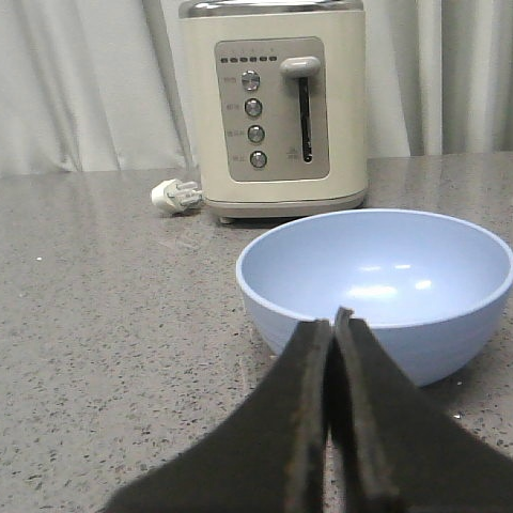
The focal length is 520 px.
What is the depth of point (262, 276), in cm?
27.8
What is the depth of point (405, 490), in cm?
5.7
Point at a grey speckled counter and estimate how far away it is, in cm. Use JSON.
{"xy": [83, 341], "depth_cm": 30.4}
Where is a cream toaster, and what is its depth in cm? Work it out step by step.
Position in the image: (274, 112)
Endpoints: (193, 111), (364, 109)
Size in pixels = sqrt((364 - 193)^2 + (111 - 109)^2) = 171 px
Real size: about 13.9 cm
Depth = focal length * real size / size in pixels = 520 * 13.9 / 171 = 42.3 cm
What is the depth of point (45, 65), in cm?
65.7
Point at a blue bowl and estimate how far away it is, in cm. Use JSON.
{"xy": [376, 290], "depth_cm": 31.3}
